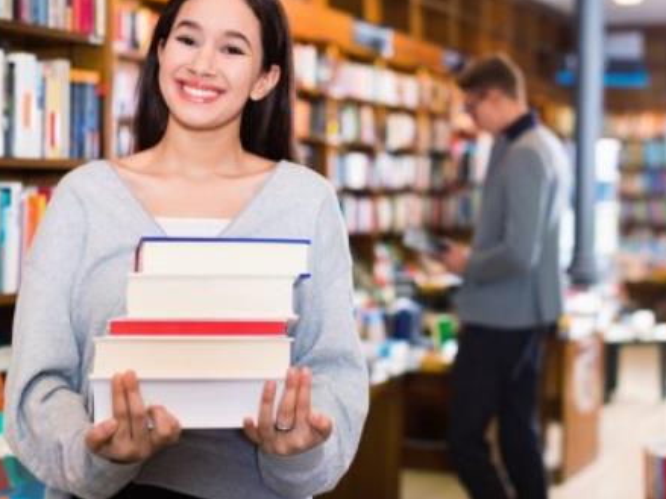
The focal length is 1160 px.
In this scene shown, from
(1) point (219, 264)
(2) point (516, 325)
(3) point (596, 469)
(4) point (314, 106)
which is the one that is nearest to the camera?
(1) point (219, 264)

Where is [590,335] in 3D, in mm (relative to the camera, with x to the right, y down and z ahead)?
(1237, 415, 5554)

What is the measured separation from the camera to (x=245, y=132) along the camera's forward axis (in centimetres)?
158

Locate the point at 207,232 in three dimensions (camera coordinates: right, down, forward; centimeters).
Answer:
(-15, -2, 139)

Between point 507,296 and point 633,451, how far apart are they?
2.58m

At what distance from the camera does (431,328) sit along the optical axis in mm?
5224

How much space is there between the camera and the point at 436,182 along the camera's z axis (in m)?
8.86

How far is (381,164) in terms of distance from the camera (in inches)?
306

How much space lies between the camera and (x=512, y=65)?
13.2 ft

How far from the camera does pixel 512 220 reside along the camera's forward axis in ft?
12.4

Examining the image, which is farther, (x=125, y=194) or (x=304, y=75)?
(x=304, y=75)

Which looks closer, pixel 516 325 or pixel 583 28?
pixel 516 325

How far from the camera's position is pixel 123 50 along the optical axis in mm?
5001

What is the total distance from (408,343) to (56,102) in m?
2.37

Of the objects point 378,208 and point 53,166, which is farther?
point 378,208

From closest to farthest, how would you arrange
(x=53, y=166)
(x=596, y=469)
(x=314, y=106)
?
(x=53, y=166) < (x=596, y=469) < (x=314, y=106)

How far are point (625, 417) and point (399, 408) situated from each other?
3.18 metres

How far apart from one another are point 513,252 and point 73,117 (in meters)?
1.48

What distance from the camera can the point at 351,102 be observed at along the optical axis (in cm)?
743

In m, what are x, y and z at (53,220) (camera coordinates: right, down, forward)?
(-0.33, -0.03, 1.37)

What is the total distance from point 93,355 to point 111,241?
0.14 meters

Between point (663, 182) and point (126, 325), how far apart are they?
11.7m

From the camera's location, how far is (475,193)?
9459 mm
